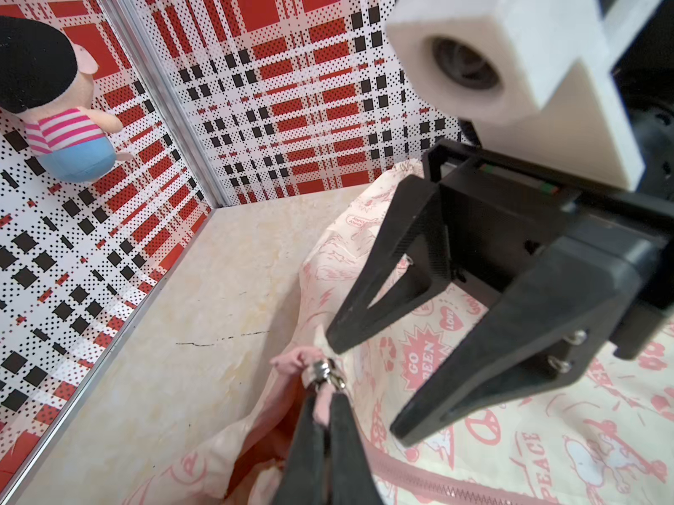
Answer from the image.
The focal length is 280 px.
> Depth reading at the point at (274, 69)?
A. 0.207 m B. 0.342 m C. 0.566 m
C. 0.566 m
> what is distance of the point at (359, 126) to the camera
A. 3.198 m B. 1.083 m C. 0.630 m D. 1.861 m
C. 0.630 m
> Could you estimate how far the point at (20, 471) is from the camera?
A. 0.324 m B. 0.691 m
A. 0.324 m
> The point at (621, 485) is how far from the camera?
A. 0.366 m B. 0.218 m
B. 0.218 m
